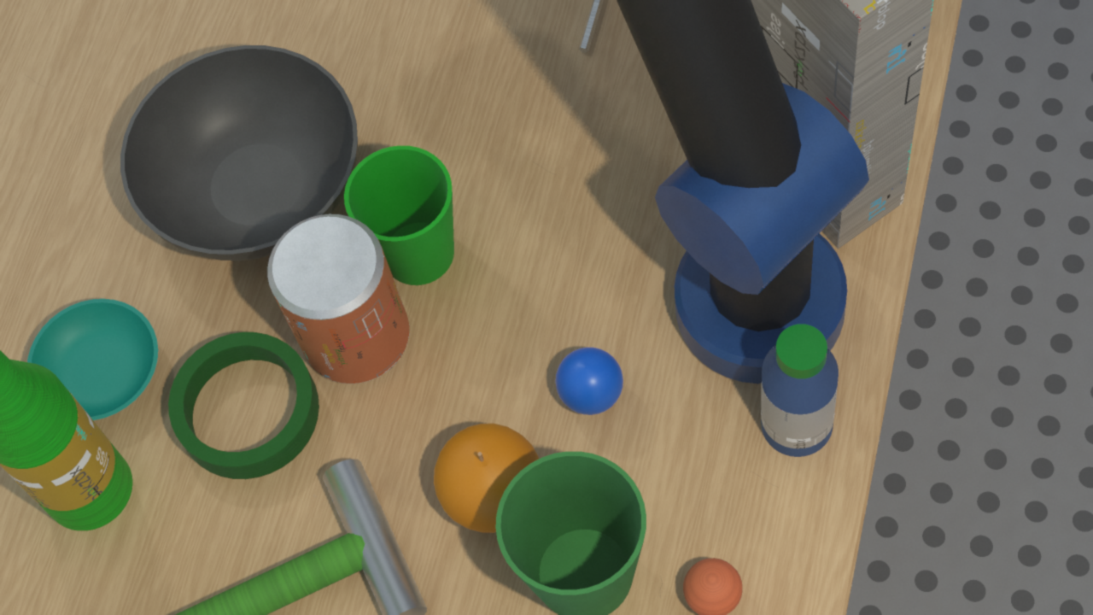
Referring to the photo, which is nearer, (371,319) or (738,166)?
(738,166)

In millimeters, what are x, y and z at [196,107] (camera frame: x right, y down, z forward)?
(-249, -142, 1354)

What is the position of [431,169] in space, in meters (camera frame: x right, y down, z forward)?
(-0.076, -0.091, 1.258)

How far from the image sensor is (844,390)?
4.071 feet

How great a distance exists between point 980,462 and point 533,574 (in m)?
1.127

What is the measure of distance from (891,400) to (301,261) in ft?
3.889

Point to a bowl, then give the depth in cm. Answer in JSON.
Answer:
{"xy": [99, 354], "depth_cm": 130.0}

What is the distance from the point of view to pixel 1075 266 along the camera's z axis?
228.3 cm

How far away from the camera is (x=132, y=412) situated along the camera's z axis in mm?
1283

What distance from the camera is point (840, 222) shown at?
1250 millimetres

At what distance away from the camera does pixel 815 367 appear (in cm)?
112.1

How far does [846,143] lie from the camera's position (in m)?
1.095

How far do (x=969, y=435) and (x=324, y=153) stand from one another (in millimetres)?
1106

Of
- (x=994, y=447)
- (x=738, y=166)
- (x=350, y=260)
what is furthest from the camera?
(x=994, y=447)

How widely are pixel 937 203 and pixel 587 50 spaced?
1069 mm

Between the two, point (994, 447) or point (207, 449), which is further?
point (994, 447)

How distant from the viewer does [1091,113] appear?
2371 mm

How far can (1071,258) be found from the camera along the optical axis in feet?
7.508
